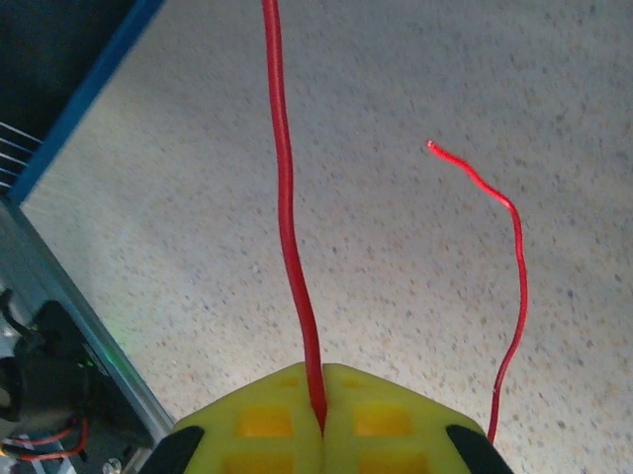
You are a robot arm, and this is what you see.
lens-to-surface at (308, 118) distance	339 mm
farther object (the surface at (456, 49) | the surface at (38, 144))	the surface at (38, 144)
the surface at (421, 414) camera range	67 mm
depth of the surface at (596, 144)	245 mm
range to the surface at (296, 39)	368 mm
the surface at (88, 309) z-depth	387 mm
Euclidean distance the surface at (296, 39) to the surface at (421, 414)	377 mm
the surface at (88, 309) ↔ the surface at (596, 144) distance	453 mm
